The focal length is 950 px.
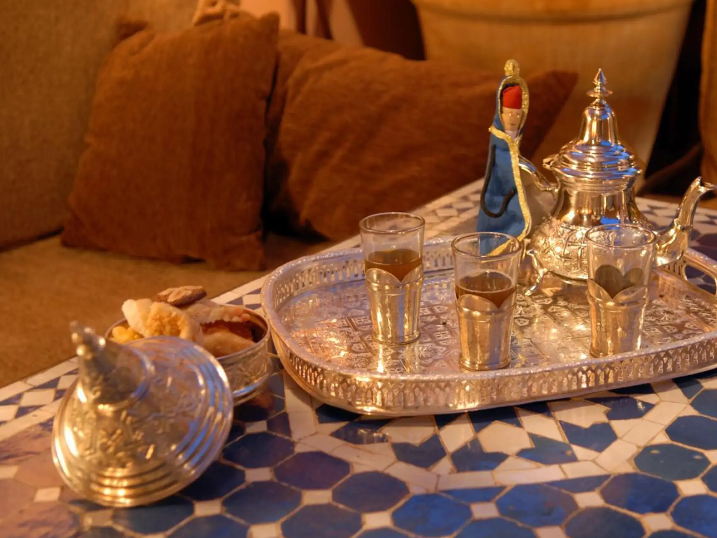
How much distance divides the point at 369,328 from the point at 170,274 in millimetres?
857

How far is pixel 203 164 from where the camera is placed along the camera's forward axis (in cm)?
177

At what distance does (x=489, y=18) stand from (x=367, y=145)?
613 millimetres

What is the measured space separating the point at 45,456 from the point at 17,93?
3.94ft

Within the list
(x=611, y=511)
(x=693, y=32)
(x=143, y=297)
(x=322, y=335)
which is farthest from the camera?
(x=693, y=32)

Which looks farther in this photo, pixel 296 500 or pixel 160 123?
pixel 160 123

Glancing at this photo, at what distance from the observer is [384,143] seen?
1.80m

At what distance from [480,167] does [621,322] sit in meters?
0.88

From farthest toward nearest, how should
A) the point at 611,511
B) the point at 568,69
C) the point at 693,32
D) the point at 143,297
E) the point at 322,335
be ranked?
the point at 693,32 → the point at 568,69 → the point at 143,297 → the point at 322,335 → the point at 611,511

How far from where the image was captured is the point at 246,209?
1.77 meters

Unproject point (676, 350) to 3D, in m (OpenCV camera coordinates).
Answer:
(0.30, 0.08, 0.88)

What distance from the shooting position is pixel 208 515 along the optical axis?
737mm

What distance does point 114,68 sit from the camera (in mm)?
1889

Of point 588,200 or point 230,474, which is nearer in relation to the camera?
point 230,474

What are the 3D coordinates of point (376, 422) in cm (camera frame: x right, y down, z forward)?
(2, 14, 85)

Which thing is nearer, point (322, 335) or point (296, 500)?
point (296, 500)

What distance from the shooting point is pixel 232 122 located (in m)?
1.77

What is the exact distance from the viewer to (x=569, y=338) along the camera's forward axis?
959 mm

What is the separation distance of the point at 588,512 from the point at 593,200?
41 cm

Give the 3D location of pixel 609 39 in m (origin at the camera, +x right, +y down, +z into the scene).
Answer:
(0.58, -0.53, 2.18)

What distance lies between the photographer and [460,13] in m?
2.25

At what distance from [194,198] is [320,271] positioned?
2.33 feet

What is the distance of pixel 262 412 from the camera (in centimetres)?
88
